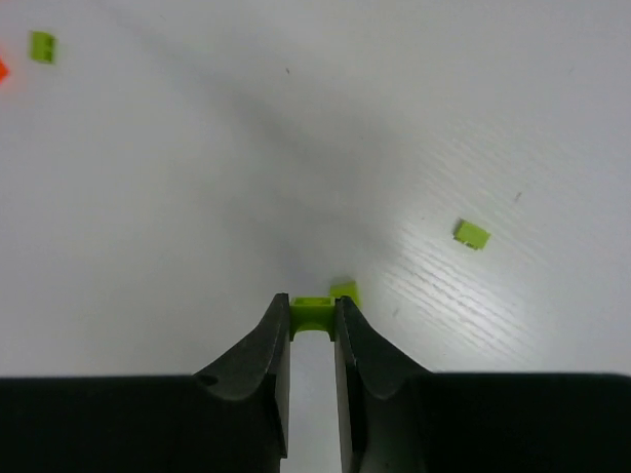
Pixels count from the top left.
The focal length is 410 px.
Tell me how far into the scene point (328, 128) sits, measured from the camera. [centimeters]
22.7 centimeters

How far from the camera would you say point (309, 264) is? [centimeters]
23.4 centimeters

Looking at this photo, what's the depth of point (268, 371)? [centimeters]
7.9 centimeters

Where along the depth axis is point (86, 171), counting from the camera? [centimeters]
24.5 centimeters

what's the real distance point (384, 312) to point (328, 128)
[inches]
4.3 inches

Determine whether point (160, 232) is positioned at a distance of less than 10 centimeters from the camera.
no

